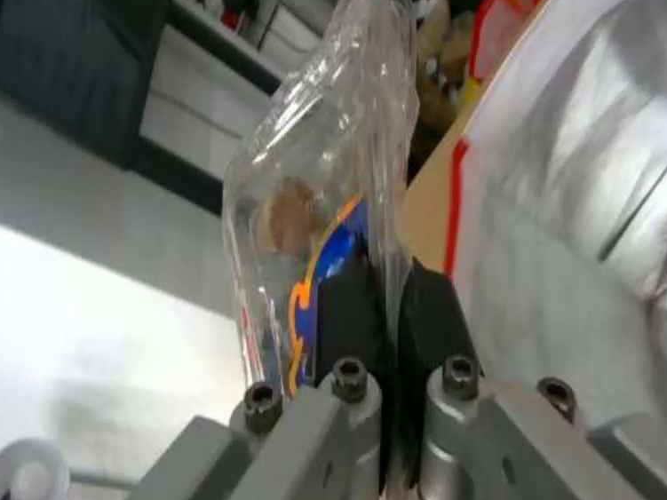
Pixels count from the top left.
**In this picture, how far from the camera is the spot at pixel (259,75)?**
136.2 cm

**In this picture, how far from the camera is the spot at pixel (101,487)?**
106.0 cm

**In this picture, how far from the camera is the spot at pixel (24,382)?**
84.0 cm

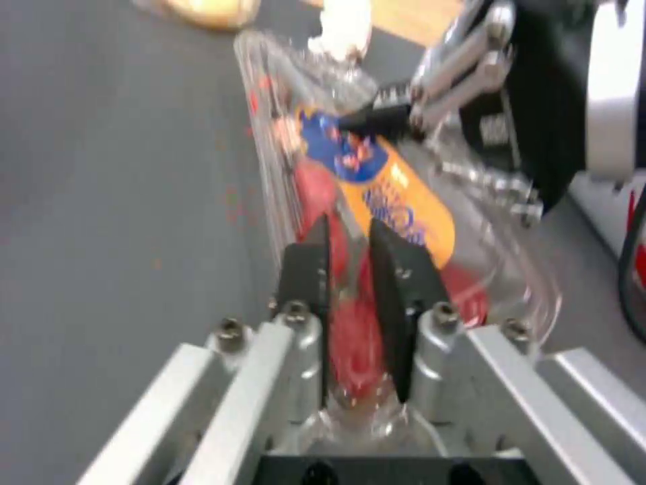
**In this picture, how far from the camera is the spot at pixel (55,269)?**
13.2 cm

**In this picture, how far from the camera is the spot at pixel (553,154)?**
13.6 cm

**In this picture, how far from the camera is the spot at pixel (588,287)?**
24.5 cm

